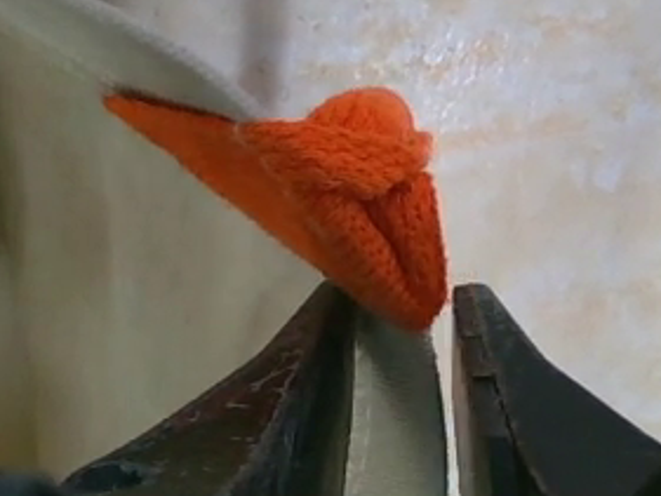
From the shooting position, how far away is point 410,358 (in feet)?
0.429

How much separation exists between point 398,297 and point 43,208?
240mm

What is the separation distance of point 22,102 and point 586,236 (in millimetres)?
219

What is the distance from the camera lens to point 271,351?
11.2 centimetres

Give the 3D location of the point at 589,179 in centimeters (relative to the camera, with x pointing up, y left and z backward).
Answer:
(2.7, -10.3, -35.9)

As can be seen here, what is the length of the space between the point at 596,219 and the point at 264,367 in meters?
0.286

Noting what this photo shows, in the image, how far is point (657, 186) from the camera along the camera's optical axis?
0.365 m

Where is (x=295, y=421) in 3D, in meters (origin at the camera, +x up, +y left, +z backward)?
(-0.017, 0.003, -0.094)

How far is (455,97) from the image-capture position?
0.336 metres

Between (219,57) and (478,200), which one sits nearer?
(219,57)

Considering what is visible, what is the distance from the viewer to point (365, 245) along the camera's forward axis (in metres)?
0.118

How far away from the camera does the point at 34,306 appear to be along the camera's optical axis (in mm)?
350

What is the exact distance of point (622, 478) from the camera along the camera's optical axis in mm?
73

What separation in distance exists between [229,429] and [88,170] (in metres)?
0.254

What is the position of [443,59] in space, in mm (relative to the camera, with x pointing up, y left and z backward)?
(68, -41, -329)

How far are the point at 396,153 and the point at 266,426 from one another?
4.0 cm

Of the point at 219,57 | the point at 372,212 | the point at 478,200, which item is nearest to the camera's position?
the point at 372,212

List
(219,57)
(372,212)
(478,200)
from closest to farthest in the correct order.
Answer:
(372,212)
(219,57)
(478,200)

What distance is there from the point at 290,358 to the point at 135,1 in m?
0.226

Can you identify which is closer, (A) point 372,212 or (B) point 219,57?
(A) point 372,212

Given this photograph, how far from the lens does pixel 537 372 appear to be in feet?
0.337

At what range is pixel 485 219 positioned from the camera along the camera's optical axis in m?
0.362
